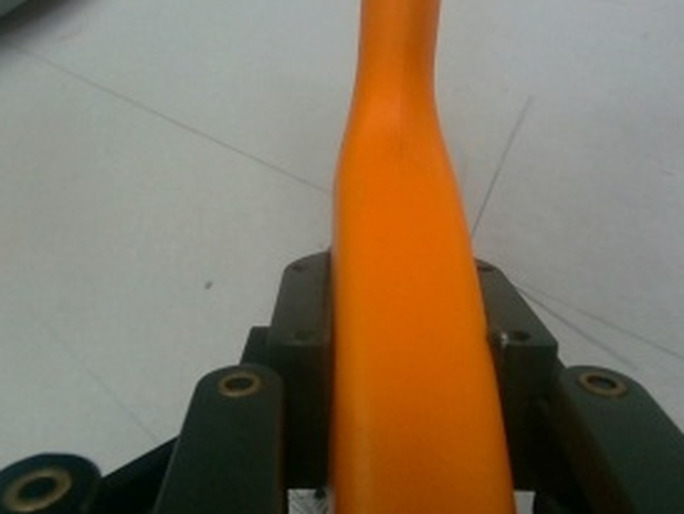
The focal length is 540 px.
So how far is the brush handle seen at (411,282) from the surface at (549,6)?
It comes to 15.8 centimeters.
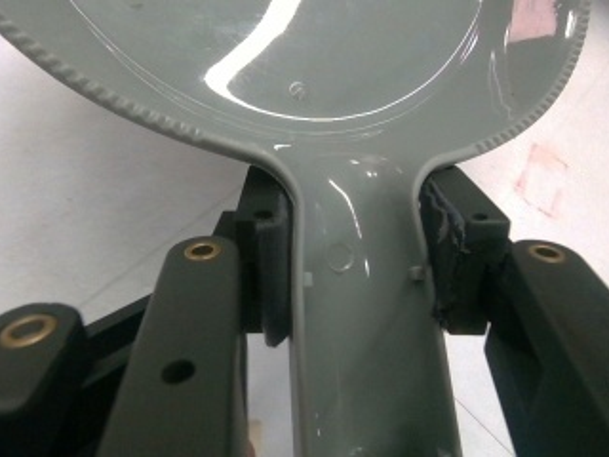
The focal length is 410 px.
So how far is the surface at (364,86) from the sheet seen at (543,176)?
It comes to 16.0 centimeters.
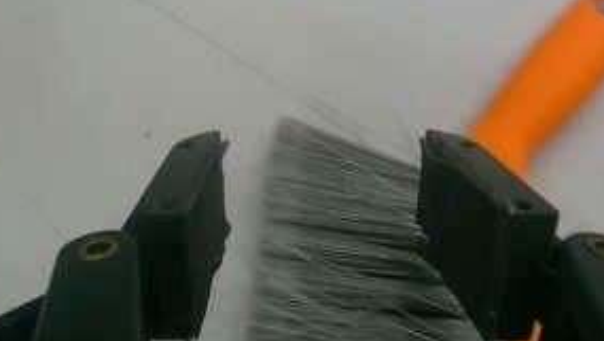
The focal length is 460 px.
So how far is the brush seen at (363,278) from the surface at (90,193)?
It comes to 9.8 centimeters.
